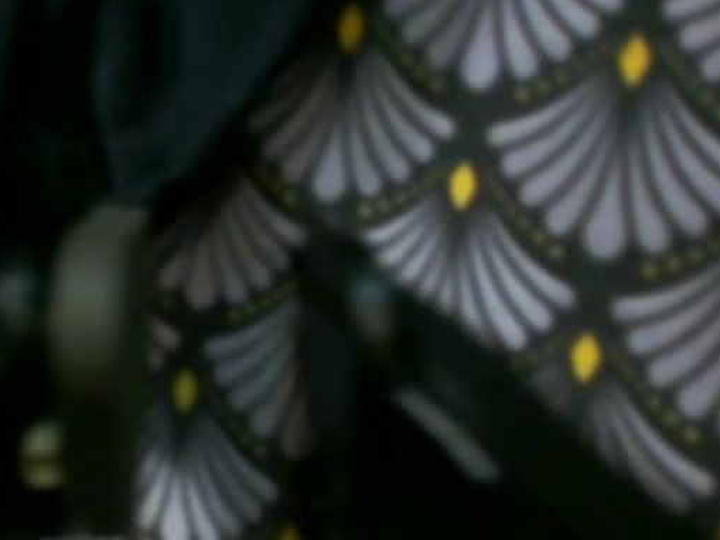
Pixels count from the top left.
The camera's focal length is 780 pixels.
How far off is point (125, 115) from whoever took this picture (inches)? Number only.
4.5
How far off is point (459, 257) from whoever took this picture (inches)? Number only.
4.4
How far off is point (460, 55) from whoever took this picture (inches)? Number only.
4.5
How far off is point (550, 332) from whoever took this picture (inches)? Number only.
4.3
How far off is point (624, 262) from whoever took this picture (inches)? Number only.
4.3
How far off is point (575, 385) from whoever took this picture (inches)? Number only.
4.2
